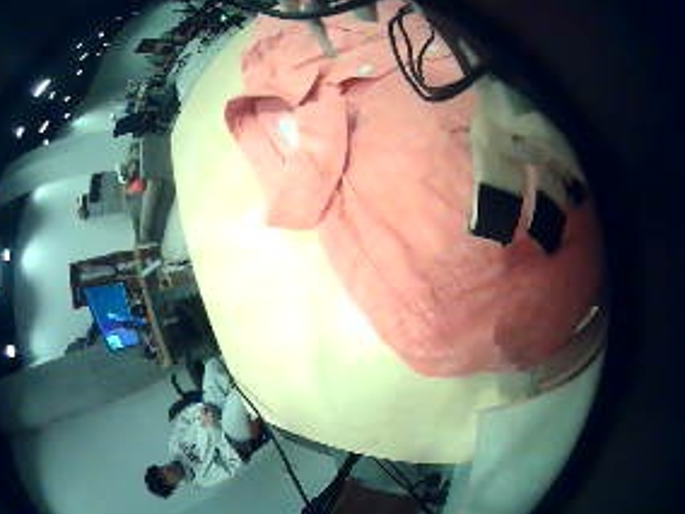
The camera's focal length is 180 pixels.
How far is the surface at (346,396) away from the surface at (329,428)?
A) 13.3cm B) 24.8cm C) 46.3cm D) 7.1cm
D
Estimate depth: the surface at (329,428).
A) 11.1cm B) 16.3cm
B
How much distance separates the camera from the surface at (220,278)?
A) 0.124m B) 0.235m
B
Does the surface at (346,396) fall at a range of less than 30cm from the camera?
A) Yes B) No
A
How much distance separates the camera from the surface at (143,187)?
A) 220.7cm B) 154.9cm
B
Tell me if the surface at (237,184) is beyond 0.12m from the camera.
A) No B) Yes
B
